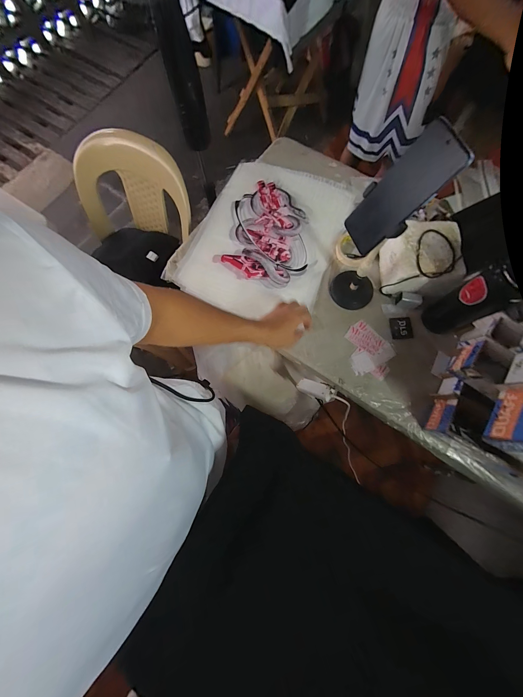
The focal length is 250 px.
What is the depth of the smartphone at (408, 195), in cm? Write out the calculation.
Edge pixels: (351, 240), (458, 137)
Actual size parallel to the image plane ~ 21.3 cm
Apparent size = sqrt((458 - 351)**2 + (240 - 137)**2) = 149 px
Depth = focal length * actual size / apparent size = 250 * 21.3 / 149 = 35.7 cm
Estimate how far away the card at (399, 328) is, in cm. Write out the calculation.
Edge pixels: (389, 328), (412, 328)
Actual size parallel to the image plane ~ 5.9 cm
Apparent size = 412 - 389 = 23 px
Depth = focal length * actual size / apparent size = 250 * 5.9 / 23 = 64.1 cm
